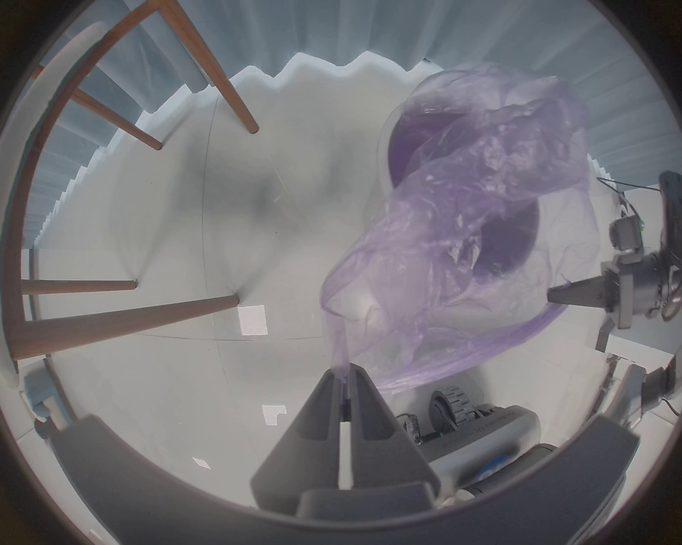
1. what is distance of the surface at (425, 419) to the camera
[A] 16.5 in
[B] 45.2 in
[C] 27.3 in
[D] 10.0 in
[A]
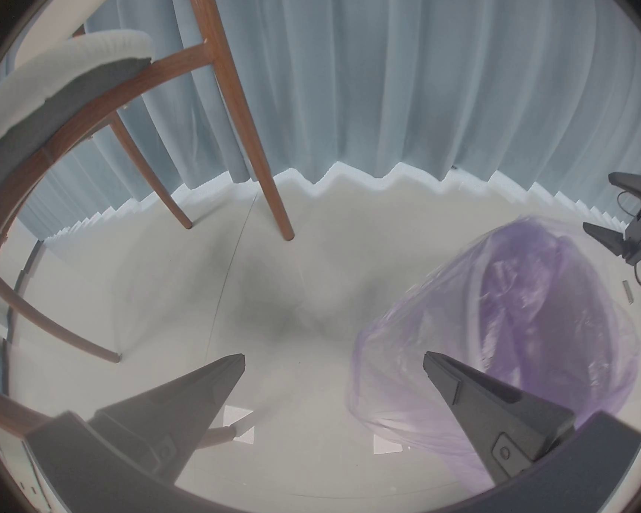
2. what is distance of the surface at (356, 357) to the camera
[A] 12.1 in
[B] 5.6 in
[A]
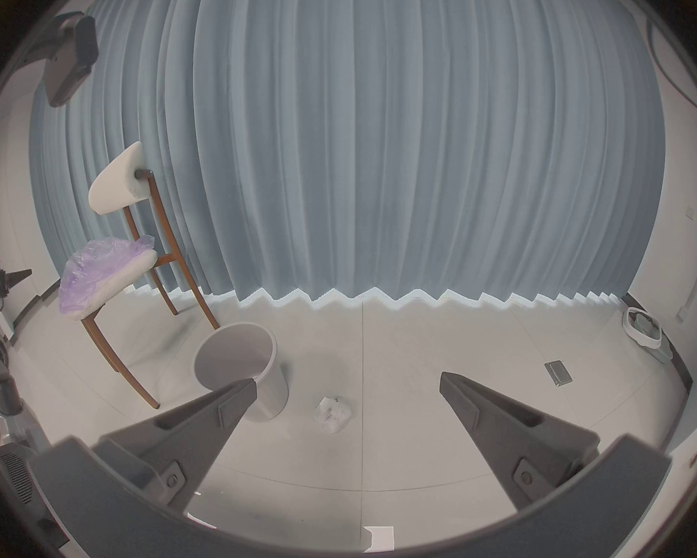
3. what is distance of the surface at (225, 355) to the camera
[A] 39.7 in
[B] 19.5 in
[B]
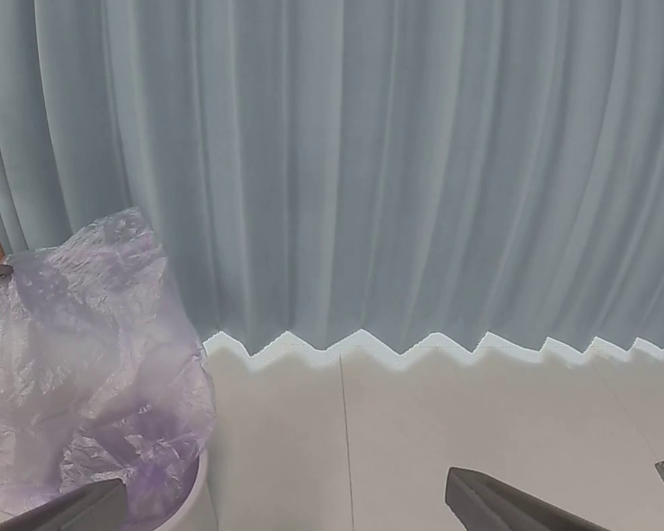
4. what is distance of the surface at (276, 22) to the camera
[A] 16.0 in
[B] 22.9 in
[B]
